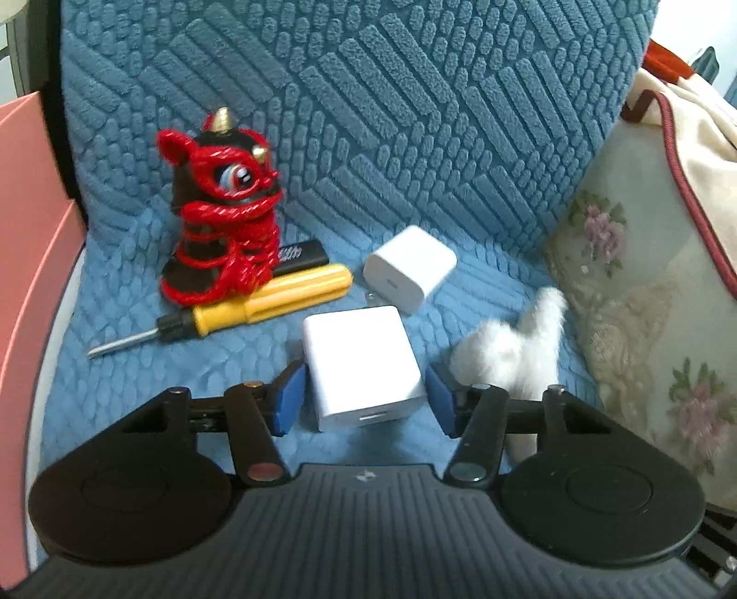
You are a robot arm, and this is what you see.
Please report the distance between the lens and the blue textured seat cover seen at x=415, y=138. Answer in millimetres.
It's about 191 millimetres away.

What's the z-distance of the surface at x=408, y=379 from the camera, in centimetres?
About 14.1 centimetres from the camera.

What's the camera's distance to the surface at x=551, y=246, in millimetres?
Looks like 267 millimetres.

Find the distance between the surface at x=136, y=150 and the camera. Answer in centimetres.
The surface at x=136, y=150 sits about 15.6 centimetres away.

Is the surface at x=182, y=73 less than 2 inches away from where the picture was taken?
nope

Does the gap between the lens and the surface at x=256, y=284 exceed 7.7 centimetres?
yep

